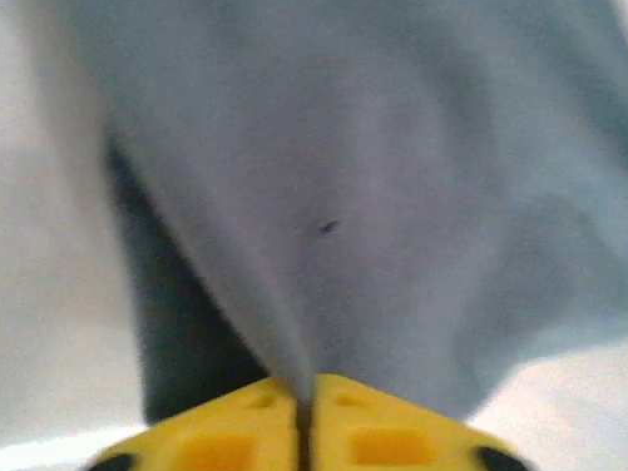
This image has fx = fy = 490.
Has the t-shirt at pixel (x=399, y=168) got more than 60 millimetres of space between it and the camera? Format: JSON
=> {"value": true}
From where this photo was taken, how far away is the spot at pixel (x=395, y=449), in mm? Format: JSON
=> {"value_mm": 75}
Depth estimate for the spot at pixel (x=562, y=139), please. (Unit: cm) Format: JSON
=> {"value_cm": 18.2}
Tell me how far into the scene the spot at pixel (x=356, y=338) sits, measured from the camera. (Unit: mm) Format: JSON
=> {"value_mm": 148}
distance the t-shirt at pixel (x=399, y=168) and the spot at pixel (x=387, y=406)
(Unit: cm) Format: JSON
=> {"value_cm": 8.8}
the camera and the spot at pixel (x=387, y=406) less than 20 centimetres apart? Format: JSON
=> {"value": true}
